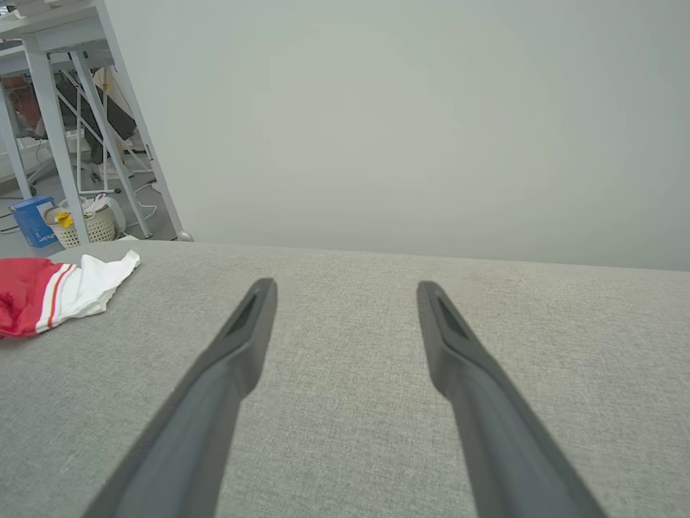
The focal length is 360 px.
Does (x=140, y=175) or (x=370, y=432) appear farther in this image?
(x=140, y=175)

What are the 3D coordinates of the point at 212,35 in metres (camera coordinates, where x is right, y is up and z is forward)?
(-0.210, 0.353, 0.543)

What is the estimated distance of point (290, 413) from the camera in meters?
0.226

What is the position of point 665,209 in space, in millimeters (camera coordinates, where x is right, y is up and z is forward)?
(405, 62, 446)

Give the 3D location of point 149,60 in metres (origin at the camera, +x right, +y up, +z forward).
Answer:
(-0.348, 0.354, 0.608)

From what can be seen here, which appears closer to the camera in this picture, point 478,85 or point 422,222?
point 478,85

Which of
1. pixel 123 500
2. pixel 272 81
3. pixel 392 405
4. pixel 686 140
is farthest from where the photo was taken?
pixel 272 81

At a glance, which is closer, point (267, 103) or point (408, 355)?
point (408, 355)

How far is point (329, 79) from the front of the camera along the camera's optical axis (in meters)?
0.514

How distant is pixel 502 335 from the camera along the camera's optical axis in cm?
27.3

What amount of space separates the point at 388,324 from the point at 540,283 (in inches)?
6.06

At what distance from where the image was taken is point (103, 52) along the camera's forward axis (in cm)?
116.2

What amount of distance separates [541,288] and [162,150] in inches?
28.08

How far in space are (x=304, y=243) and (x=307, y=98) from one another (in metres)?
0.263

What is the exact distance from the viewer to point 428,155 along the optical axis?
51.9 centimetres

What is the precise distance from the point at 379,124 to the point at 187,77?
1.153 ft

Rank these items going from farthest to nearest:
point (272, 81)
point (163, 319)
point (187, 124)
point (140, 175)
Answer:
point (140, 175), point (187, 124), point (272, 81), point (163, 319)

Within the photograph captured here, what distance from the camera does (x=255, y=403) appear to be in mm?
234

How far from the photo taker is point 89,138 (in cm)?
200.1

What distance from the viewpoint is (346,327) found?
0.291 metres

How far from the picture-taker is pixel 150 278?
0.398m

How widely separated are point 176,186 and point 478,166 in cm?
59.9

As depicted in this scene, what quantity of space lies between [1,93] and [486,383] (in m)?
1.940
